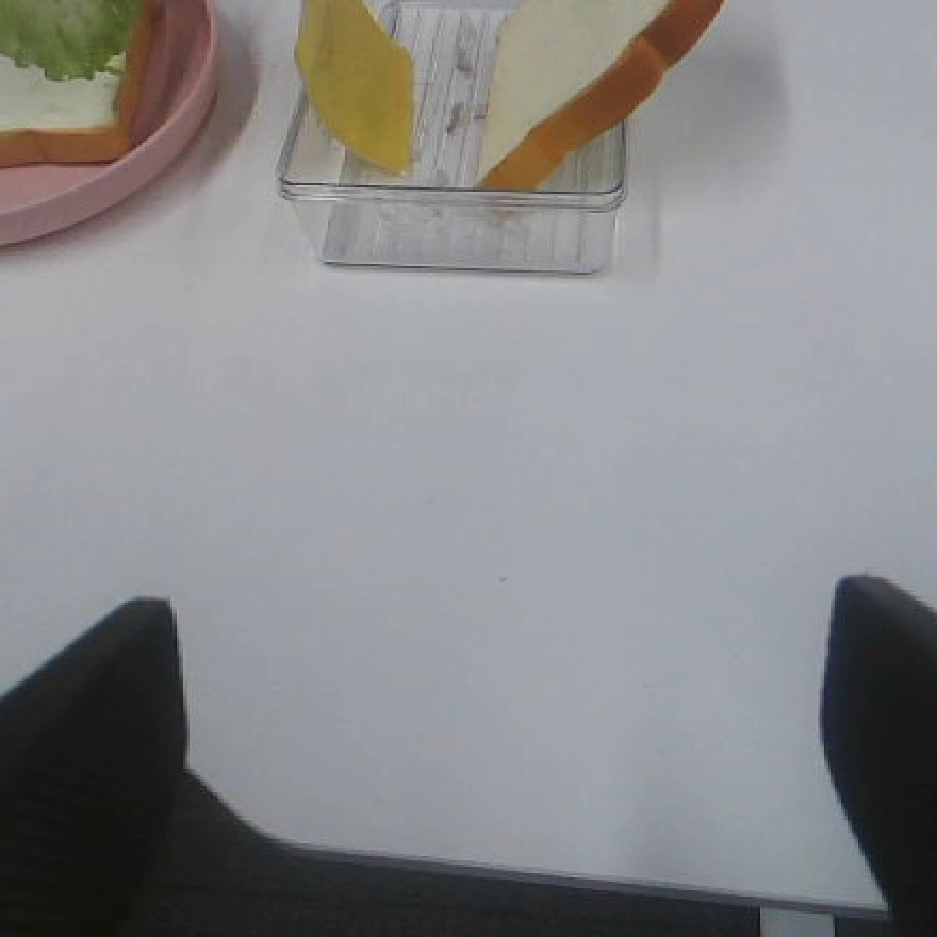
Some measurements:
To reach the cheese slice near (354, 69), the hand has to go left.
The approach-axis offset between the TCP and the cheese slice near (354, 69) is 14.8 inches.
